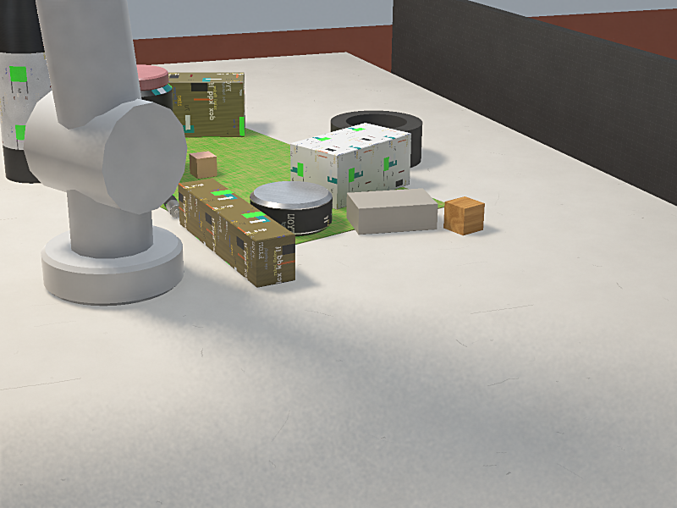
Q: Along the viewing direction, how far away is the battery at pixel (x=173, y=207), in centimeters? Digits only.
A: 116
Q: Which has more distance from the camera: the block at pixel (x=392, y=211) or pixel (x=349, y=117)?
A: pixel (x=349, y=117)
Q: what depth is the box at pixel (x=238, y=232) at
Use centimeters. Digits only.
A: 101
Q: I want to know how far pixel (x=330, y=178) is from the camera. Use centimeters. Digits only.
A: 119
